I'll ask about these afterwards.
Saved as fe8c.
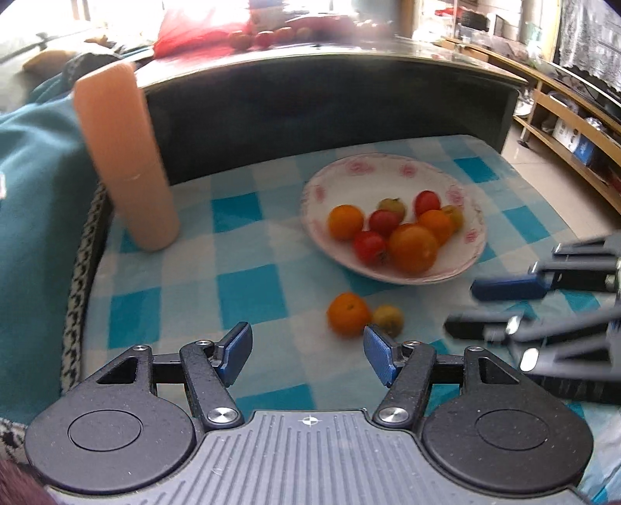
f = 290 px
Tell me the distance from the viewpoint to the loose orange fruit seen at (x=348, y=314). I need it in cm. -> around 20 cm
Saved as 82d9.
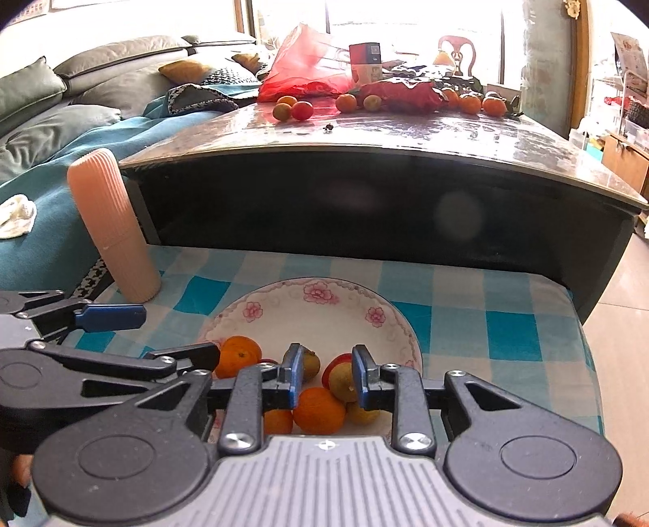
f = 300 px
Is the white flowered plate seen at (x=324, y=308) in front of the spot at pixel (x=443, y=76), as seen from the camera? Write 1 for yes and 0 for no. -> 1
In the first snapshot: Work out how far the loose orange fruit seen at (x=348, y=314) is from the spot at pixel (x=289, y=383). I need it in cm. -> around 6 cm
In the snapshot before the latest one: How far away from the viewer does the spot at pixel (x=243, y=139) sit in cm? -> around 32 cm
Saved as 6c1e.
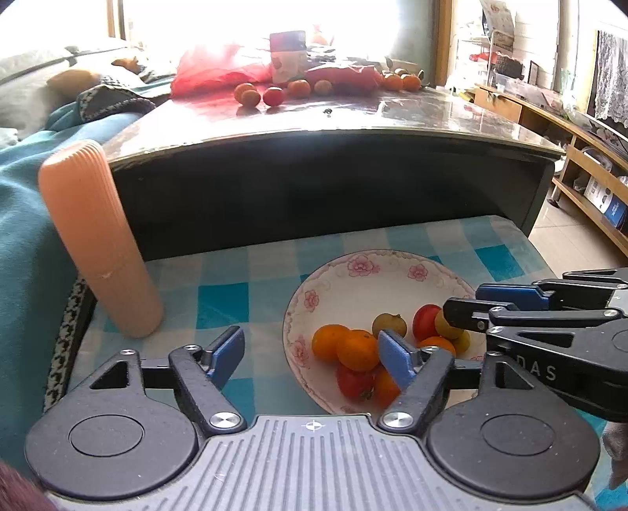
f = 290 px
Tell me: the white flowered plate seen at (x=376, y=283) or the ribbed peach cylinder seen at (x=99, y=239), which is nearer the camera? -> the ribbed peach cylinder
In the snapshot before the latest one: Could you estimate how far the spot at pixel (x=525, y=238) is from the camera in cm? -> around 25 cm
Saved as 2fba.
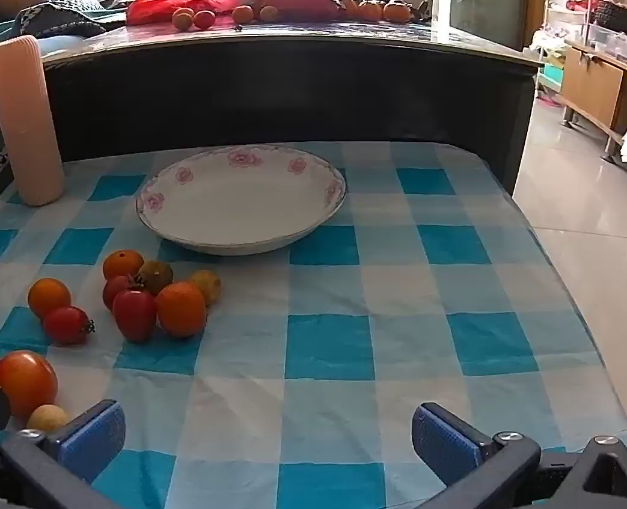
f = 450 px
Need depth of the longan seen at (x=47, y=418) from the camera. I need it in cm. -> around 20 cm
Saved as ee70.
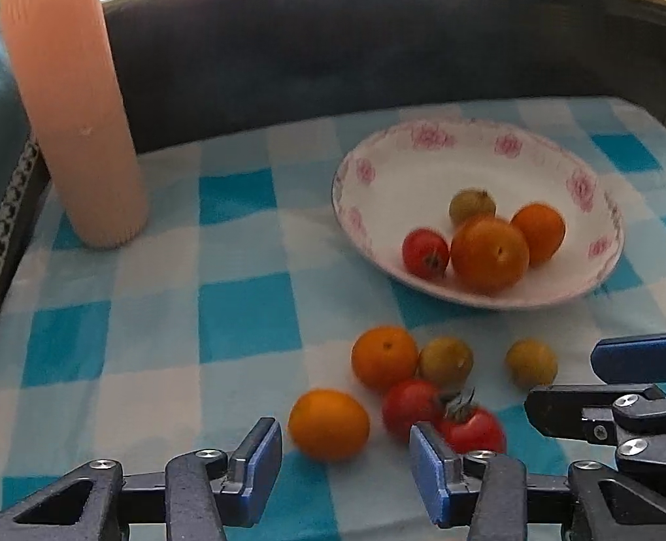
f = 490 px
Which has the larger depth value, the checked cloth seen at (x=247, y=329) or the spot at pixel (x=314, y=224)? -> the spot at pixel (x=314, y=224)
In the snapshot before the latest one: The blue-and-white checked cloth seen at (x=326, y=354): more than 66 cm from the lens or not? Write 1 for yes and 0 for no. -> 0
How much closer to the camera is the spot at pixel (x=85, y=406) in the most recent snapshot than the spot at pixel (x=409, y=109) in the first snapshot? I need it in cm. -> 12 cm
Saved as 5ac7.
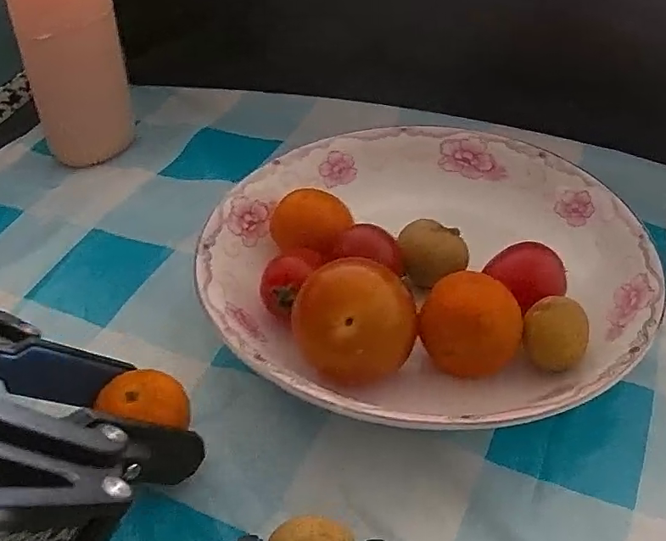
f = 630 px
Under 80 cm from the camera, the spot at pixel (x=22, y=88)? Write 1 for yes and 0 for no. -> 1
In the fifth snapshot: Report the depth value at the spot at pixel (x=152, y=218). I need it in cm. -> around 32 cm
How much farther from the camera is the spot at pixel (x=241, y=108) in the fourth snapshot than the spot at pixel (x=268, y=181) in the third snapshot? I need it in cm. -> 20 cm
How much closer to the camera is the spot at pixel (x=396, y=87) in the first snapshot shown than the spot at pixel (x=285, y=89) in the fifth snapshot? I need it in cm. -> 6 cm
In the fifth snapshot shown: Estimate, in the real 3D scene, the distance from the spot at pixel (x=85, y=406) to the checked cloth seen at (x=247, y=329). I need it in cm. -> around 10 cm
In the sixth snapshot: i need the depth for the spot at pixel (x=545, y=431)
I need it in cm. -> around 20 cm
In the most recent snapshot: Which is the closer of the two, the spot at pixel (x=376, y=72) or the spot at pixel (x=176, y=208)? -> the spot at pixel (x=176, y=208)
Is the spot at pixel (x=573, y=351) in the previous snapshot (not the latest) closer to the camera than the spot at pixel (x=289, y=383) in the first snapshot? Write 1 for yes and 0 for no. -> 0
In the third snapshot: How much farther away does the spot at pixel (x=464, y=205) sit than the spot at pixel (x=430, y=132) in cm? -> around 9 cm
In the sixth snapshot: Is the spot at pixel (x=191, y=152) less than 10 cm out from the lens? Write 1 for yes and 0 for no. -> 0
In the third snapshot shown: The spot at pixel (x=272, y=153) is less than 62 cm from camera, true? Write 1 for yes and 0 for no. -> 1
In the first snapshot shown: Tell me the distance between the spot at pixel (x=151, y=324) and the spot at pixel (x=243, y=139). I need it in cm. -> around 23 cm
